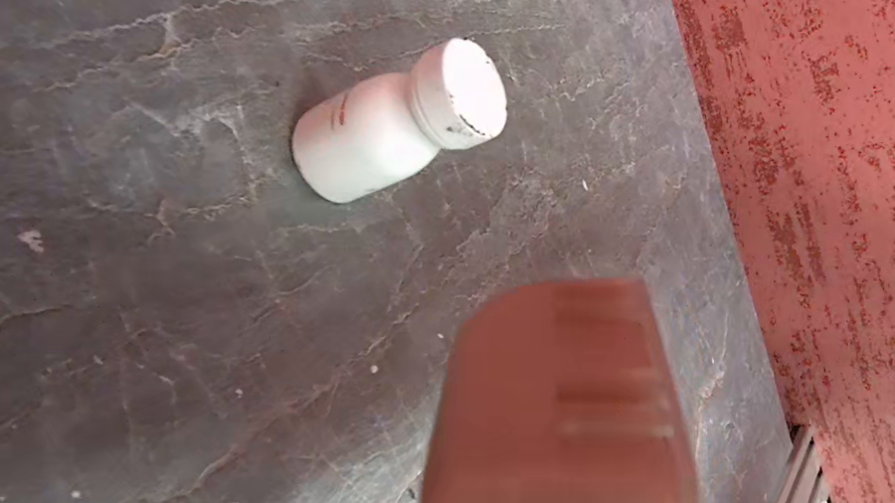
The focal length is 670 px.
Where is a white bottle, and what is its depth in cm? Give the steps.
Location: (375, 133)
Opposite edges: (301, 171), (498, 75)
Span in the image = √((498 - 301)² + (171 - 75)²) = 219 px
Physical span ≈ 7.7 cm
Distance = focal length × physical span / span in the image = 670 × 7.7 / 219 = 23.6 cm
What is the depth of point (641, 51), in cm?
55.6
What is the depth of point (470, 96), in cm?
21.0
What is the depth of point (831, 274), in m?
0.672
